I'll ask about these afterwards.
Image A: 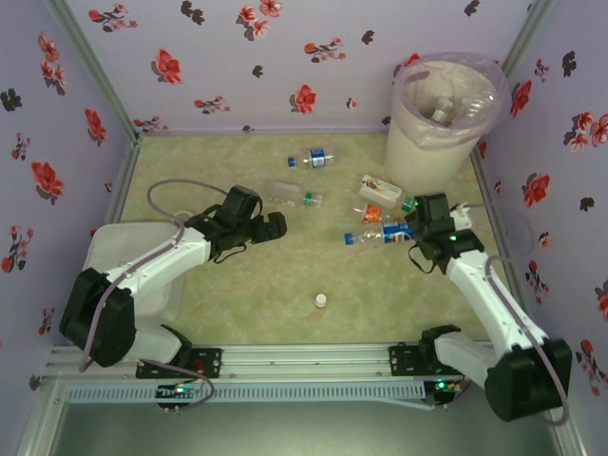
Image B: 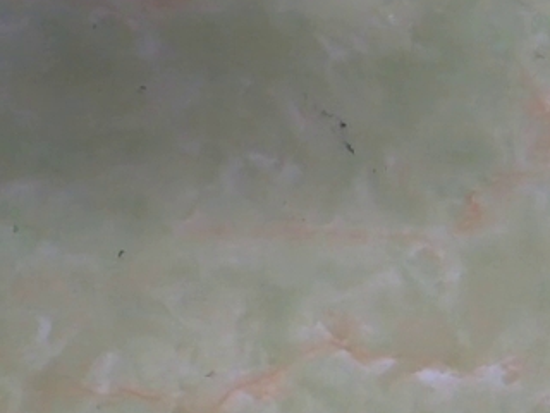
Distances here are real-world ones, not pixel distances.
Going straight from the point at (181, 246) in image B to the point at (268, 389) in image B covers fifty millimetres.
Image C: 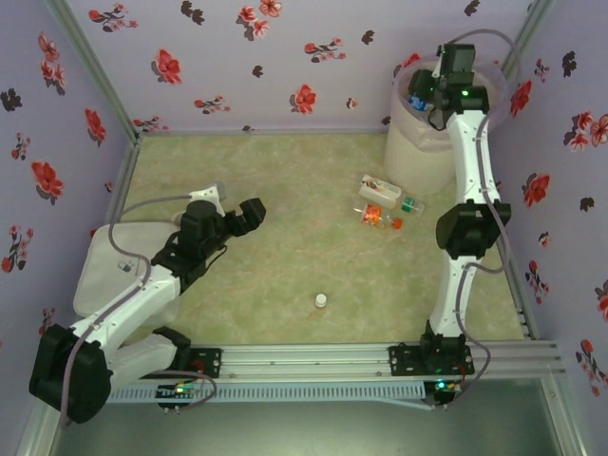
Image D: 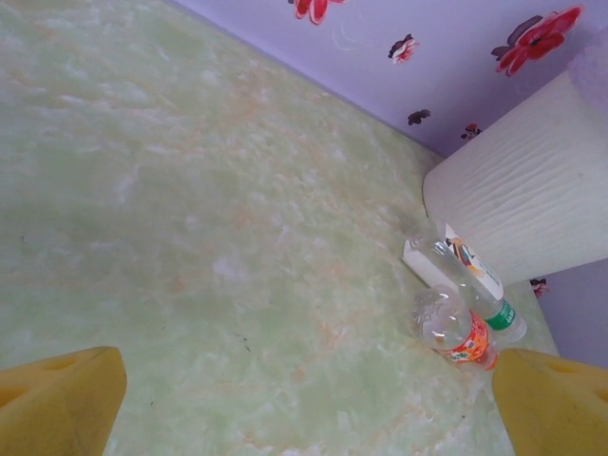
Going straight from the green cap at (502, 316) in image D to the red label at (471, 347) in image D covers one hundred eighteen millimetres.
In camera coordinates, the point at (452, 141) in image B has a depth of two hundred thirty millimetres.
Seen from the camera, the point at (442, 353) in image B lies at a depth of two hundred twenty-three millimetres.
